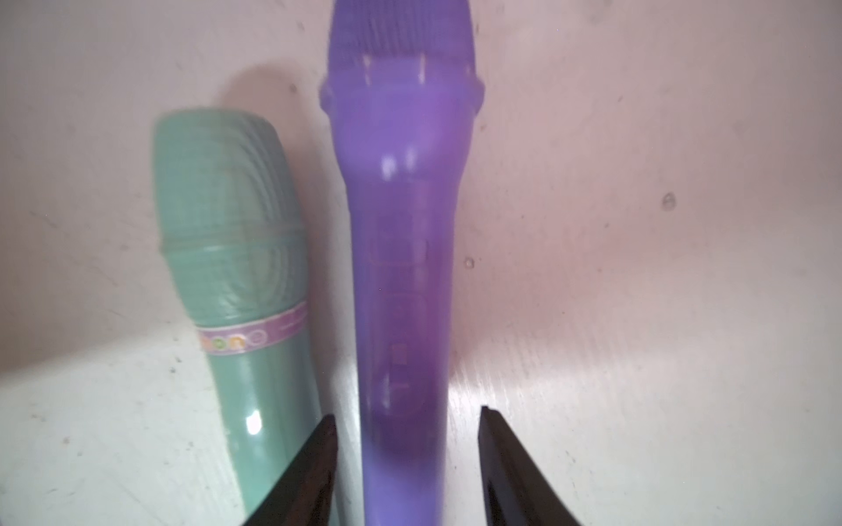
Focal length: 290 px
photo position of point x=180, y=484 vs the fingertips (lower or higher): lower
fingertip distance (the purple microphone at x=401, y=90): 9 cm
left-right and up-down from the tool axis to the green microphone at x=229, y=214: left 5 cm, up 6 cm
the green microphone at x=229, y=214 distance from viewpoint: 9 cm
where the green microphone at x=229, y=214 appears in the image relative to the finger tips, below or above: above
